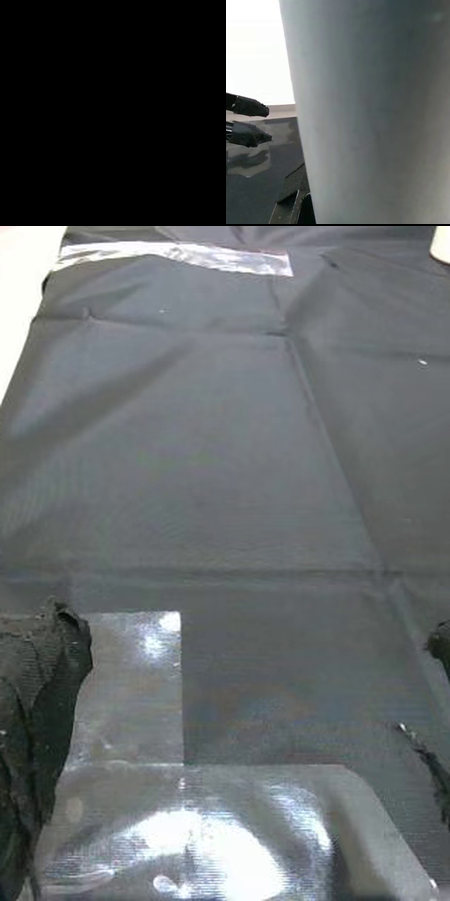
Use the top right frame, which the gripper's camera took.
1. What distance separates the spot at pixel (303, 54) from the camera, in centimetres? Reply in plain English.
Seen from the camera, the spot at pixel (303, 54) lies at a depth of 4.7 cm.
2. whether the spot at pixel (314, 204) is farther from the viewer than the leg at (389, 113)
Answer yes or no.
Yes
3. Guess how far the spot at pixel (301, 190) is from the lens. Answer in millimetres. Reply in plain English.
Seen from the camera, the spot at pixel (301, 190) lies at a depth of 69 mm.
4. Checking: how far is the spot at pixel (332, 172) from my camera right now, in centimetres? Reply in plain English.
In this image, the depth of the spot at pixel (332, 172) is roughly 5.5 cm.
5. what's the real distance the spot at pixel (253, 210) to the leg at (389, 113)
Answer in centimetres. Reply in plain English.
The segment joining the spot at pixel (253, 210) and the leg at (389, 113) has a length of 25.7 cm.
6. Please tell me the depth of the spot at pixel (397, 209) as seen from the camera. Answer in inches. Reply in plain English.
The z-distance from the camera to the spot at pixel (397, 209) is 2.1 in.
